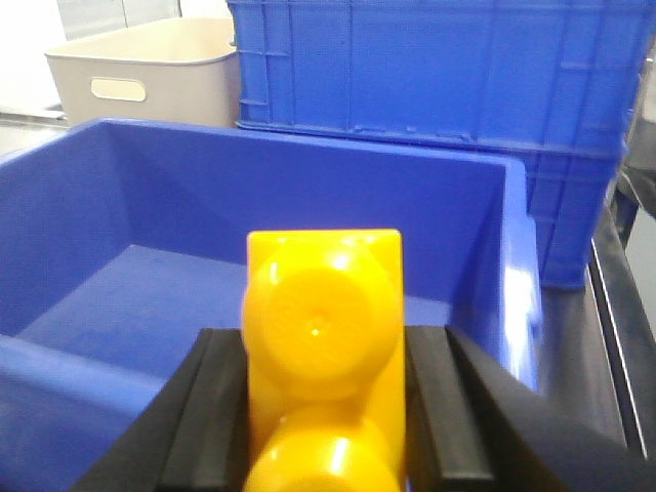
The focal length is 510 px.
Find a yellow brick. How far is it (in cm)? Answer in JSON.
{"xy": [323, 350], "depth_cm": 8.0}
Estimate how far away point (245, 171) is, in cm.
56.7
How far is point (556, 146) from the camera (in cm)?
52.0
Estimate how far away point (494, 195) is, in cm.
49.0
